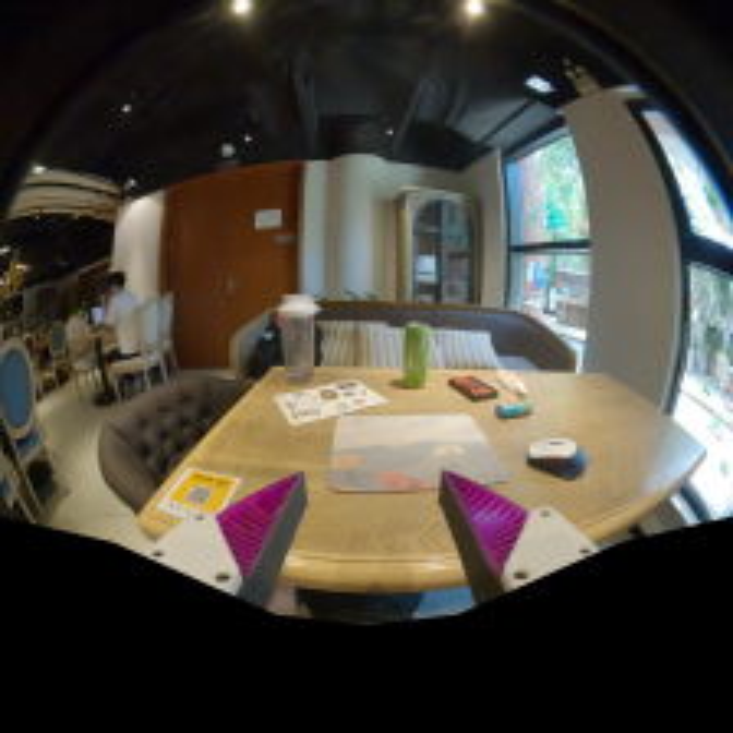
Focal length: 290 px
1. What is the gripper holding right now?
Nothing, it's empty.
2. So how far away from us is point (397,188) in this picture?
Along the camera's viewing axis, point (397,188) is 297.6 cm out.
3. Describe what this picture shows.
An open gripper with purple finger pads faces a wooden table holding a mouse, a mat, a green can, a clear bottle and some printed sheets, in a café-like room with chairs, a sofa and large windows.
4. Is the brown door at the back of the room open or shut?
Shut.
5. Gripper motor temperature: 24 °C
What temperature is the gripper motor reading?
24 °C
6. Q: distance between the tall white cup at (299,335) and the pale rectangular mat at (404,453)?
The straight-line distance between the tall white cup at (299,335) and the pale rectangular mat at (404,453) is 40.6 cm.
